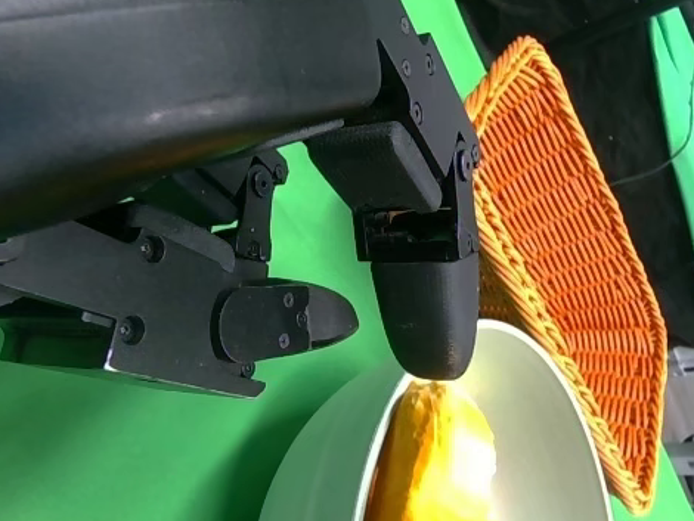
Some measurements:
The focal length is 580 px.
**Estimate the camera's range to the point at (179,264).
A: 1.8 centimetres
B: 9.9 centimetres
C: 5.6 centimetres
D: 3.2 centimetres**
B

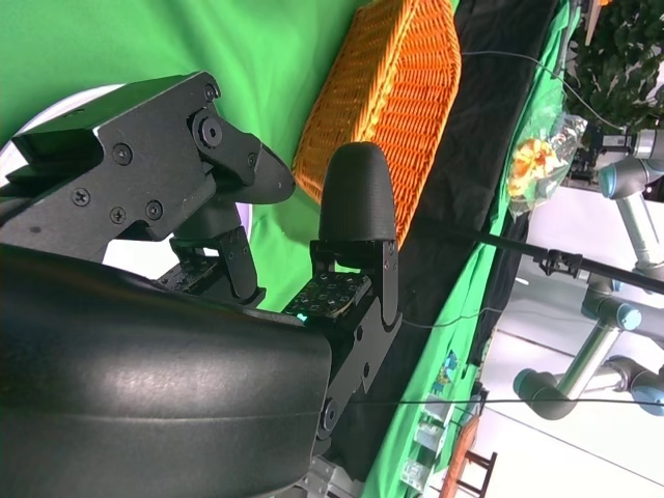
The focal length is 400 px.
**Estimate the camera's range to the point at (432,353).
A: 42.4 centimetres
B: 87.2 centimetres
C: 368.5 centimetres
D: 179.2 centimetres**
B

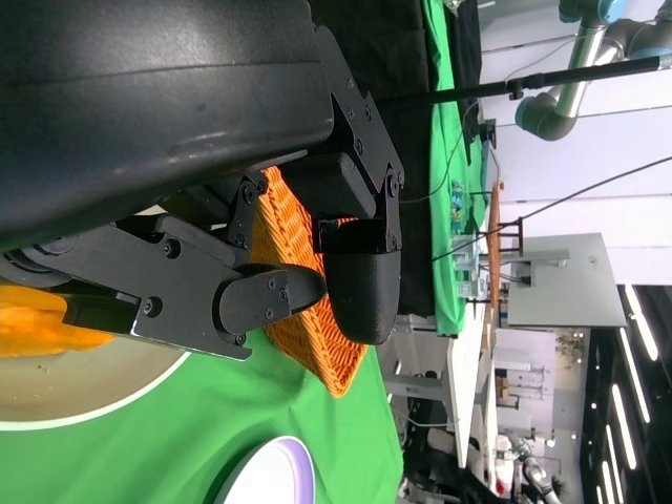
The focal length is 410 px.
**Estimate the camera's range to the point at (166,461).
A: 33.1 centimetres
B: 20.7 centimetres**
A

